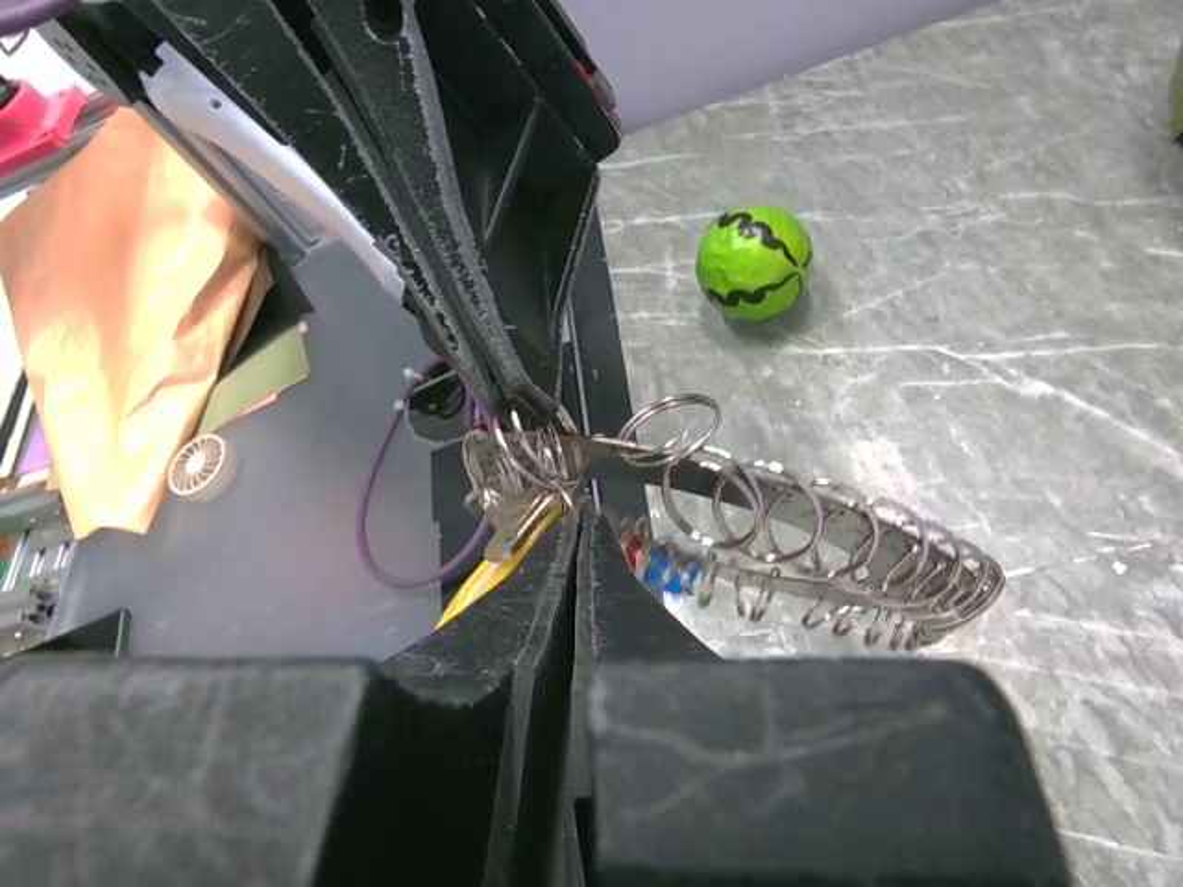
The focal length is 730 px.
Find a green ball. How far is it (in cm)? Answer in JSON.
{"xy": [753, 263], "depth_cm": 49.4}
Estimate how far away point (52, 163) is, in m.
1.090
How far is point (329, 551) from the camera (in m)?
0.571
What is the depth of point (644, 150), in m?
0.699
